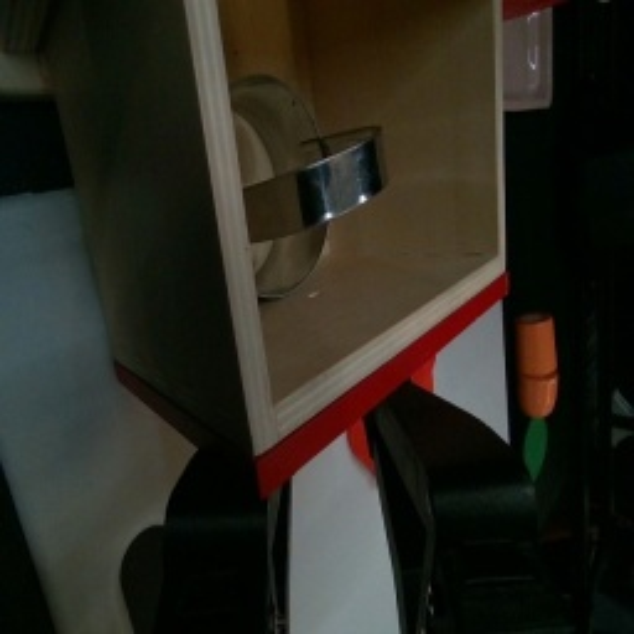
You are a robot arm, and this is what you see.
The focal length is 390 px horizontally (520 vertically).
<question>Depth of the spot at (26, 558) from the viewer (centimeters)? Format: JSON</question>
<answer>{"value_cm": 12.8}</answer>
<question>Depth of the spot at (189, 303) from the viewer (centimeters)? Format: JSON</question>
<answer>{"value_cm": 7.9}</answer>
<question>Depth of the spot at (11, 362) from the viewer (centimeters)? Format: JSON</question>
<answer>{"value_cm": 12.4}</answer>
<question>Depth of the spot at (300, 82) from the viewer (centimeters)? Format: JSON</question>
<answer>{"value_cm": 17.9}</answer>
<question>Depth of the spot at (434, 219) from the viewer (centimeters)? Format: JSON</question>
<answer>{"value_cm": 14.7}</answer>
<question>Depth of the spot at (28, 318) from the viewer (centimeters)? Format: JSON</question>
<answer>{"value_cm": 12.6}</answer>
